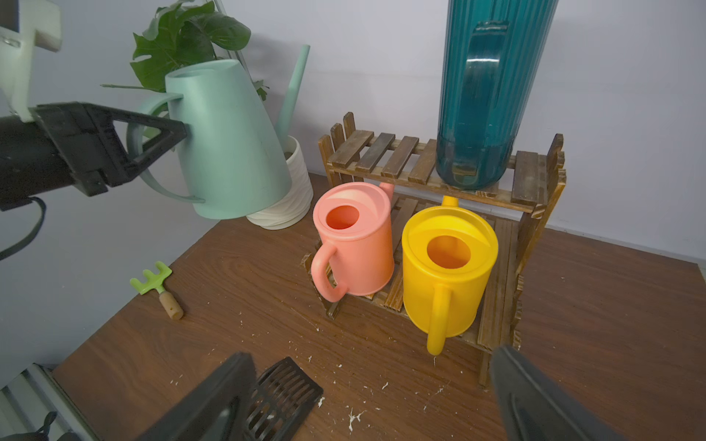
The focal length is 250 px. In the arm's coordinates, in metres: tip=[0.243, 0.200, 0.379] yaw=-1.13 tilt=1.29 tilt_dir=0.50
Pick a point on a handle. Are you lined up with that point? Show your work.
Handle: at (332, 293)
Going straight down, the gripper lands: below the image
Gap right in the image ~ -0.072 m
Gap up in the image ~ 0.135 m
Image right, in the arm's axes = (cos(yaw), sin(yaw)) = (cos(-1.13), sin(-1.13)) = (0.427, -0.904)
Image up, in the arm's axes = (-sin(yaw), cos(yaw)) = (0.904, 0.427)
Move = gap right * image right + gap up * image up = -0.072 * (0.427, -0.904) + 0.135 * (0.904, 0.427) = (0.091, 0.123) m
Goal = tip + move = (0.243, 0.200) + (0.091, 0.123) = (0.334, 0.323) m
Distance to move = sqrt(0.091**2 + 0.123**2) = 0.153 m
Lined up (within 0.02 m)? 0.153 >= 0.02, so no
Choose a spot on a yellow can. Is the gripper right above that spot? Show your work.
Yellow can: at (449, 239)
Going straight down, the gripper lands: below the image
Gap right in the image ~ 0.069 m
Gap up in the image ~ 0.140 m
Image right, in the arm's axes = (cos(yaw), sin(yaw)) = (cos(-1.13), sin(-1.13)) = (0.427, -0.904)
Image up, in the arm's axes = (-sin(yaw), cos(yaw)) = (0.904, 0.427)
Move = gap right * image right + gap up * image up = 0.069 * (0.427, -0.904) + 0.140 * (0.904, 0.427) = (0.156, -0.003) m
Goal = tip + move = (0.243, 0.200) + (0.156, -0.003) = (0.399, 0.197) m
Distance to move = sqrt(0.156**2 + (-0.003)**2) = 0.156 m
Lined up (within 0.02 m)? 0.156 >= 0.02, so no
